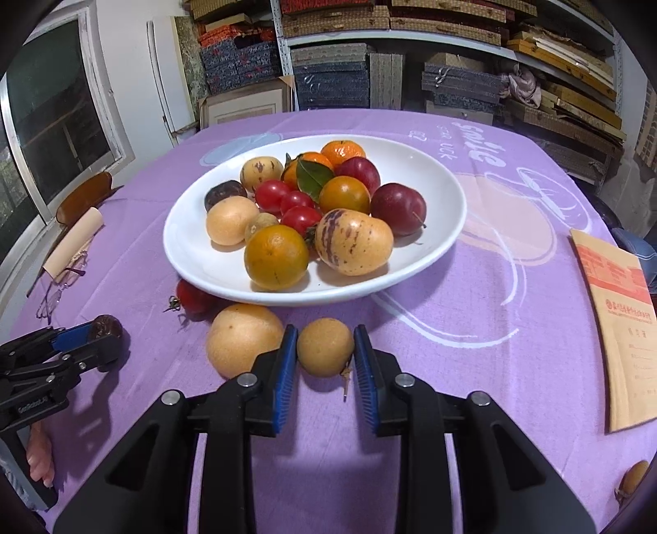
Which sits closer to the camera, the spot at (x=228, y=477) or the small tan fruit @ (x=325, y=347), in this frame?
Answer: the spot at (x=228, y=477)
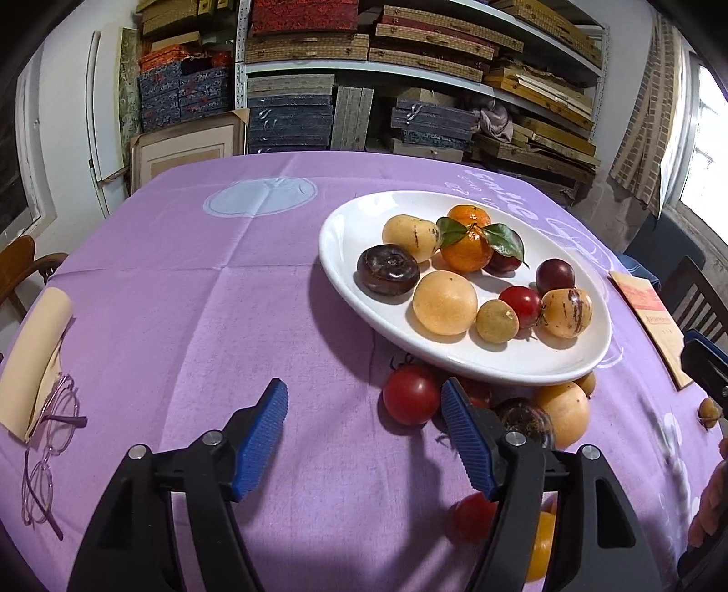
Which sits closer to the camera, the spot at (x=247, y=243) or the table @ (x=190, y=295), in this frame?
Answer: the table @ (x=190, y=295)
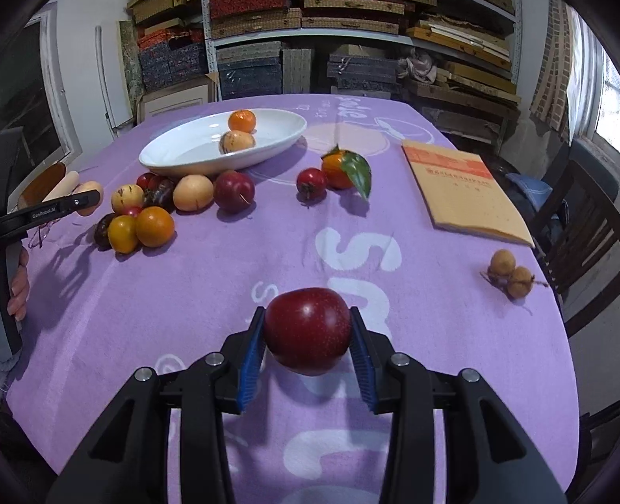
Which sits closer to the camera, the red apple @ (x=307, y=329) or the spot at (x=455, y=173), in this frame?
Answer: the red apple @ (x=307, y=329)
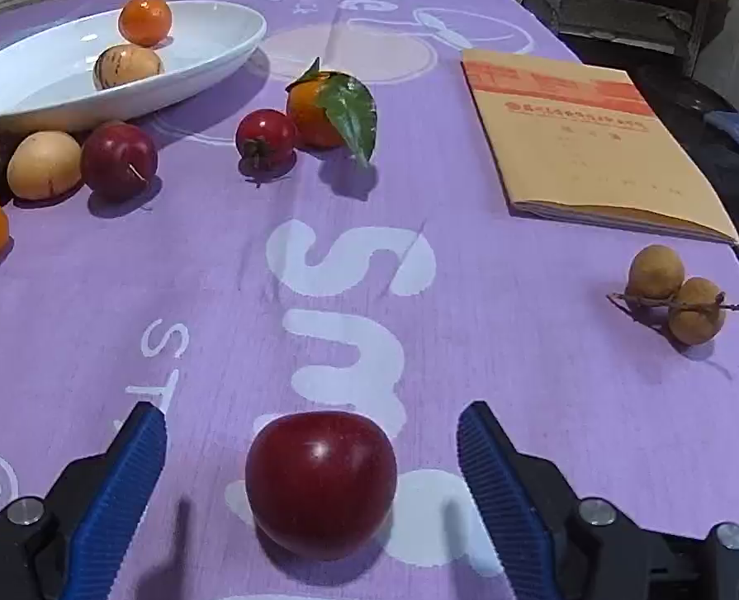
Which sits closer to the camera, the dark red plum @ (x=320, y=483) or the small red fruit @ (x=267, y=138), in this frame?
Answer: the dark red plum
